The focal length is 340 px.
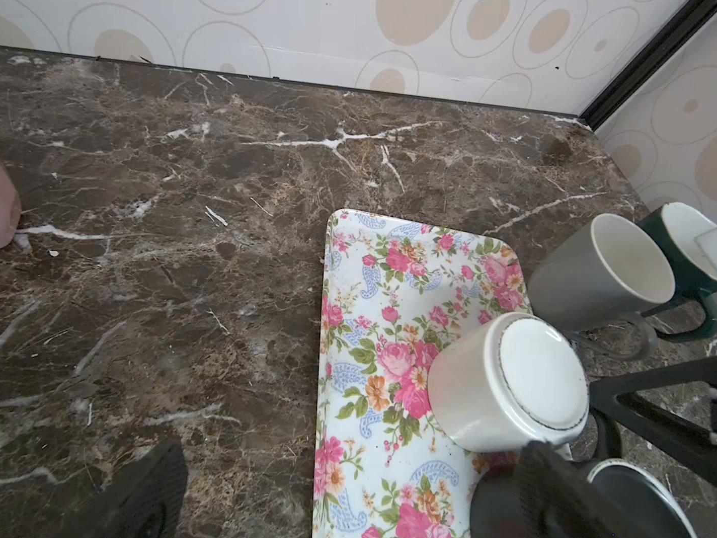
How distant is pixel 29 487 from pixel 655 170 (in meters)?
0.843

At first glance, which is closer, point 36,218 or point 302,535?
point 302,535

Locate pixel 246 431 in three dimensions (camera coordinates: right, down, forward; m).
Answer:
(-0.078, 0.105, 0.233)

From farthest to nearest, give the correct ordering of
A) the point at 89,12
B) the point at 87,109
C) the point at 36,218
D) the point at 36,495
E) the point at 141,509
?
1. the point at 89,12
2. the point at 87,109
3. the point at 36,218
4. the point at 36,495
5. the point at 141,509

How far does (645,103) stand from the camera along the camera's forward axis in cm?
59.7

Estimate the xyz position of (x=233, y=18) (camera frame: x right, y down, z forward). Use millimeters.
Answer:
(-144, -268, 388)

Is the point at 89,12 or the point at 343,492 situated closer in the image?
the point at 343,492

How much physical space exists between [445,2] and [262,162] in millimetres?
314

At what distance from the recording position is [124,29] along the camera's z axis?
1.200ft

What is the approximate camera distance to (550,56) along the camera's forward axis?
54.0 cm

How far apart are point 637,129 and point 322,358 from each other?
2.258 feet

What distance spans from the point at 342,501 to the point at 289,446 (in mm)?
50

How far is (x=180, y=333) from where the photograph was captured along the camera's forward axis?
0.821 feet

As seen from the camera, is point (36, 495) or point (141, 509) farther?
point (36, 495)

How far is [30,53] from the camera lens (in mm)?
327

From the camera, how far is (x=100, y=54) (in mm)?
375

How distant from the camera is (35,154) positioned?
0.281m

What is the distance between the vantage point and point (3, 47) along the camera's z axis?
333 millimetres

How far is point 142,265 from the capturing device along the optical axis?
26.5 cm

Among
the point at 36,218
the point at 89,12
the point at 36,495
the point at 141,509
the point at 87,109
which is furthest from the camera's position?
the point at 89,12

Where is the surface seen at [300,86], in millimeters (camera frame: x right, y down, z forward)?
(-74, -214, 428)

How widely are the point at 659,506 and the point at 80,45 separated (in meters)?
0.610
